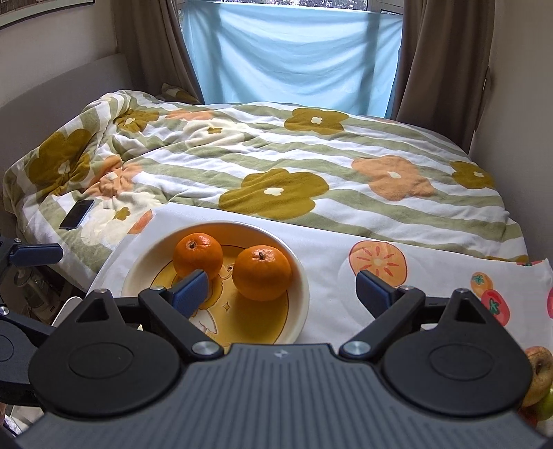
the surface at (203, 126) depth (from camera):
101.1 cm
depth excess of the surface at (441, 99) over the surface at (272, 205):
44.8 cm
farther from lens, the surface at (223, 28) or the surface at (382, 219):
The surface at (223, 28)
